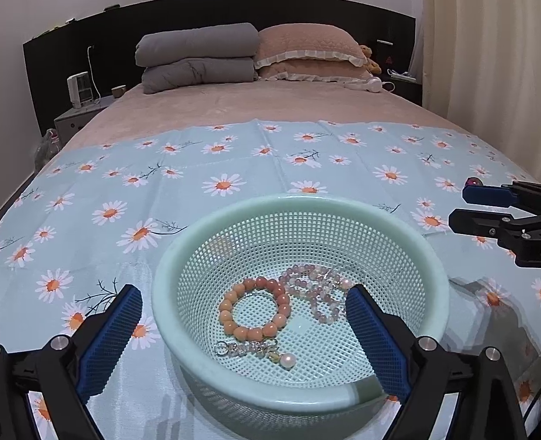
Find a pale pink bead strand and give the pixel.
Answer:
(312, 289)

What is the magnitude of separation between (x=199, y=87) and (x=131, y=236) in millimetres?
1072

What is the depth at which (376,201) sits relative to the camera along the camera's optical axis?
0.378m

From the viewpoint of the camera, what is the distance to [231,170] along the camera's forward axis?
1.442 feet

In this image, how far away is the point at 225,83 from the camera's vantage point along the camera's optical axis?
1.227 m

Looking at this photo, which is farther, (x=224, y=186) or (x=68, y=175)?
(x=68, y=175)

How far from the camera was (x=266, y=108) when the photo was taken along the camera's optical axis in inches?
30.92

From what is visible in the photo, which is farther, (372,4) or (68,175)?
(372,4)

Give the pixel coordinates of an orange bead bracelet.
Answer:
(255, 308)

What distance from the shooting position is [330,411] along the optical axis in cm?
9.4

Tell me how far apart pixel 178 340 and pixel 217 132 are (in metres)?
0.541

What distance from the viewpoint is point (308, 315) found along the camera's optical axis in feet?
0.742

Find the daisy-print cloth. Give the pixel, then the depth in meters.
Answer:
(112, 208), 0.350 meters

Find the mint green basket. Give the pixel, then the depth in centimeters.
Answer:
(435, 278), 15.6 centimeters

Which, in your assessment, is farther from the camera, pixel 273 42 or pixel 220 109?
pixel 273 42

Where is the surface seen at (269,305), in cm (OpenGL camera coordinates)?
(0.0, -7.7, -23.6)

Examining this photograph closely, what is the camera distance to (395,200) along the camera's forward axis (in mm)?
384

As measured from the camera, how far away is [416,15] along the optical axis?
4.726 feet

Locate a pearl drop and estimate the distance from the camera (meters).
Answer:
(256, 350), 0.196 meters

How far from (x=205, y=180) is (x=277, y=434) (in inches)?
14.21

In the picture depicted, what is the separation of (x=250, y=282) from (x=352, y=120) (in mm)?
625

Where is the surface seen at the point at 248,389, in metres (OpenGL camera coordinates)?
(-0.008, -0.075, -0.101)
